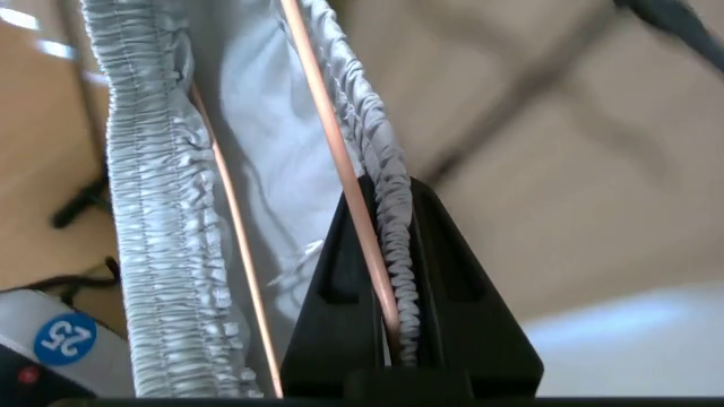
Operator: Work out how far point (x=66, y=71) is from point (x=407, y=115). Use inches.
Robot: Roughly 37.8 inches
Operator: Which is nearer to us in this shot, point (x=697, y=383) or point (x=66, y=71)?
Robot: Point (x=697, y=383)
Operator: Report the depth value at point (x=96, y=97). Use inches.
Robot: Roughly 42.3 inches
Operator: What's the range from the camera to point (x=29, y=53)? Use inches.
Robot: Roughly 37.9 inches
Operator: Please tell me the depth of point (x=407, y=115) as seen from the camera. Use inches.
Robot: Roughly 33.9 inches
